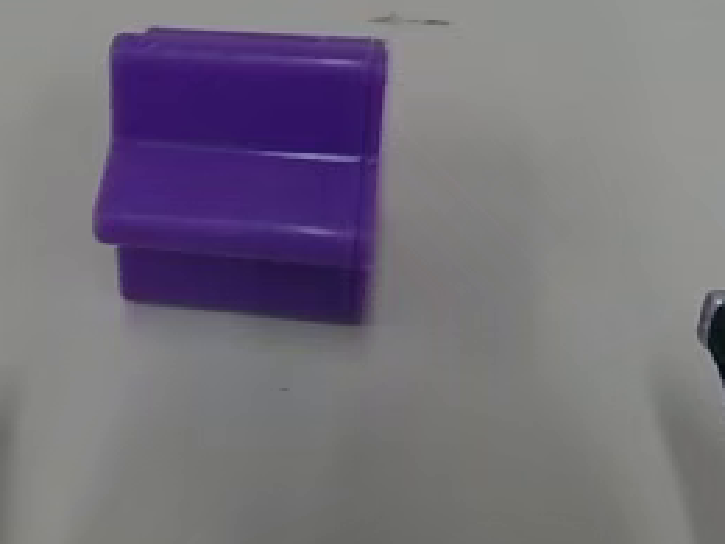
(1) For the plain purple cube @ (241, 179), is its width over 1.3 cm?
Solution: yes
